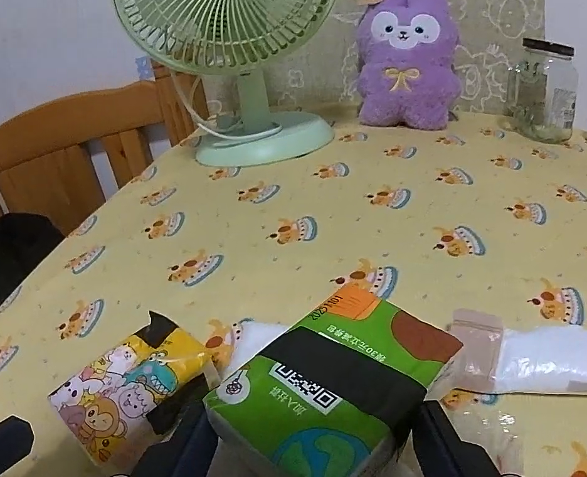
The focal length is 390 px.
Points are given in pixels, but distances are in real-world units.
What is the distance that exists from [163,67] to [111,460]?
62.6 centimetres

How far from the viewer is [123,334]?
0.701ft

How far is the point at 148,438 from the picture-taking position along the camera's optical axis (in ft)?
0.47

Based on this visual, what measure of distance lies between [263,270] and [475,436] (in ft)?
0.54

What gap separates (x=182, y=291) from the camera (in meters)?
0.24

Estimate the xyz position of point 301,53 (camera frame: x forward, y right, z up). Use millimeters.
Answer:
(577, 10, 303)

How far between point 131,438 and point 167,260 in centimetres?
16.2

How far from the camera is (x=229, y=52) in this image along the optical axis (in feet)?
1.12

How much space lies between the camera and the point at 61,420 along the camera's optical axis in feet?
0.53

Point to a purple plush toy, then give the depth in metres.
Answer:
(409, 59), 0.446 metres

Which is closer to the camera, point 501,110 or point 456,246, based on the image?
point 456,246

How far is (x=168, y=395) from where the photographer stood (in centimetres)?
14.7

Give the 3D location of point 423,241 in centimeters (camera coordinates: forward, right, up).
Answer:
(25.4, 8.8, -0.1)

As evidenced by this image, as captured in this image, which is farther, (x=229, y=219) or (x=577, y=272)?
(x=229, y=219)

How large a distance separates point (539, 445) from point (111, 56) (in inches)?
31.83

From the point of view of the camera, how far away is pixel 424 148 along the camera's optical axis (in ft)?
1.36

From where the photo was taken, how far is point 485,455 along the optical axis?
2.98 inches

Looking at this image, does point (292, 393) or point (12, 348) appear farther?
point (12, 348)

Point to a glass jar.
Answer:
(544, 90)

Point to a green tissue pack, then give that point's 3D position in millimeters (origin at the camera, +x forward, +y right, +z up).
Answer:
(330, 386), at (102, 10, -41)

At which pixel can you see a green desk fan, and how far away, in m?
(230, 21), 0.317 m
